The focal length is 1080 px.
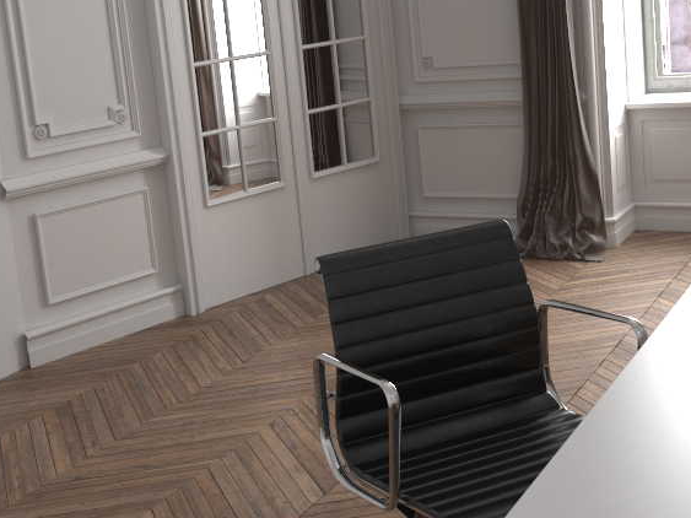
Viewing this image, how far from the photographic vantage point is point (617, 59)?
223 inches

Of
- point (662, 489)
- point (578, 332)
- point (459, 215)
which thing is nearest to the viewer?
point (662, 489)

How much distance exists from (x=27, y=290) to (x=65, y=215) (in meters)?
0.36

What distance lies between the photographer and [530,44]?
5537 mm

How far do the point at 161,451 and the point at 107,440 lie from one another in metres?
0.24

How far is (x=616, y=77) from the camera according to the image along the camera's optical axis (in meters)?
5.66

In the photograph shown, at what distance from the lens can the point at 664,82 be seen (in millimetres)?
6039

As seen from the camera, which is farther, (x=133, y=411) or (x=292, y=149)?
(x=292, y=149)

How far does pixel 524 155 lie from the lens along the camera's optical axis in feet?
18.8

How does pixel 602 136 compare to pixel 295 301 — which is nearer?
pixel 295 301

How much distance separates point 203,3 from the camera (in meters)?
4.99

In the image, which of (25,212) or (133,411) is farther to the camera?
(25,212)

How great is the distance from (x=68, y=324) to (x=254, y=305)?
0.95 m

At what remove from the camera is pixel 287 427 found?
3.78 m

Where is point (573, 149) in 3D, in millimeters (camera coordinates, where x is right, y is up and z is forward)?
(1136, 554, 5534)

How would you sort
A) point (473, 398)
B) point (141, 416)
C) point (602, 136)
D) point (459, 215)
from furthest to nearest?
point (459, 215), point (602, 136), point (141, 416), point (473, 398)

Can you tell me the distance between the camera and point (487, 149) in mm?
5917

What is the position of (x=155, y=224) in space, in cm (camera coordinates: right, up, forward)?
(-89, 16, 501)

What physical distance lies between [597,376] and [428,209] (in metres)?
2.31

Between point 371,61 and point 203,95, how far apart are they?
3.75 feet

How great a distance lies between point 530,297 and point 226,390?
6.38 ft

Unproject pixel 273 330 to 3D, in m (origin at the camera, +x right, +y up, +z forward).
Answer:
(-0.32, -0.32, 4.83)

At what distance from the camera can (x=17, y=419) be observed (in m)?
4.04
